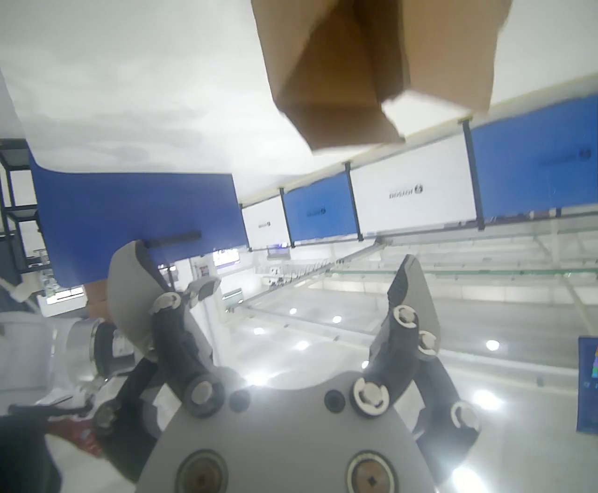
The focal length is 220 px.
**Looking at this photo, what's the depth of point (236, 310)?
Options: 21.6 ft | 47.1 ft | 102.5 ft**
21.6 ft

**What depth does the camera see point (385, 170) at?
Options: 1.3 ft | 9.6 ft | 4.9 ft | 2.5 ft**
9.6 ft

**Looking at this photo, what's the depth of point (356, 207)?
Options: 4.1 ft | 10.6 ft | 6.6 ft**
10.6 ft

**How far away does point (366, 191) sit from the point where this was shot?
Options: 21.2 ft | 10.2 ft**
10.2 ft

**Give me the depth of point (409, 156).
Options: 4.0 ft | 5.9 ft | 8.9 ft | 13.4 ft**
8.9 ft

**Can you tell how far point (153, 90) is from the camera?
Options: 0.3 ft | 0.6 ft | 0.5 ft**
0.6 ft

**Camera distance of point (149, 184)?
Options: 0.3 ft | 1.4 ft | 0.7 ft | 0.2 ft**
1.4 ft

